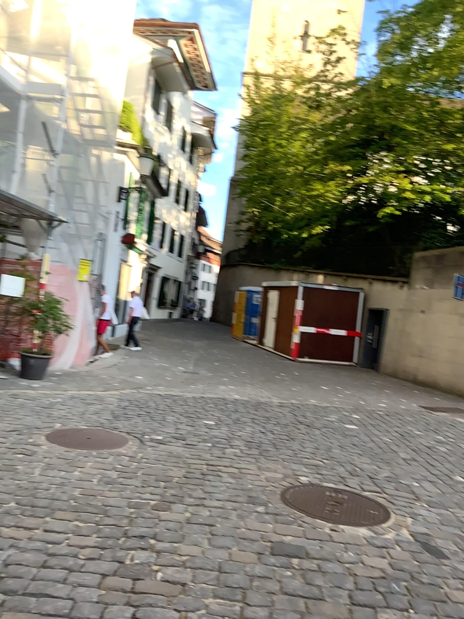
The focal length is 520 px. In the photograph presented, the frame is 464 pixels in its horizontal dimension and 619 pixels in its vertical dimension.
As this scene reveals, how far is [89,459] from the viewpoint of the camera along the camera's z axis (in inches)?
157

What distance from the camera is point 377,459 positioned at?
486cm

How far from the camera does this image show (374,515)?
340 cm

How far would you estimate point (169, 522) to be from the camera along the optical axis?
303 cm

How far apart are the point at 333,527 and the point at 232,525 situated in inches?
25.6

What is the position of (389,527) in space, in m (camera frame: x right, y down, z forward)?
(1.01, 1.44, 3.31)

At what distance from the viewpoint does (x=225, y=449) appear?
464 centimetres

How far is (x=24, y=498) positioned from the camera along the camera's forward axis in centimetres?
318

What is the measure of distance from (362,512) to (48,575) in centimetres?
202

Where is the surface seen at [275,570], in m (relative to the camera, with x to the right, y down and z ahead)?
(0.22, 1.34, 2.59)

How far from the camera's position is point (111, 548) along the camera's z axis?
265 cm

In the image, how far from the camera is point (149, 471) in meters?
3.87

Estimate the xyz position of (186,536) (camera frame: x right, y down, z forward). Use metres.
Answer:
(-0.25, 1.30, 2.86)

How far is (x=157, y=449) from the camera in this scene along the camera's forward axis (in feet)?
14.5
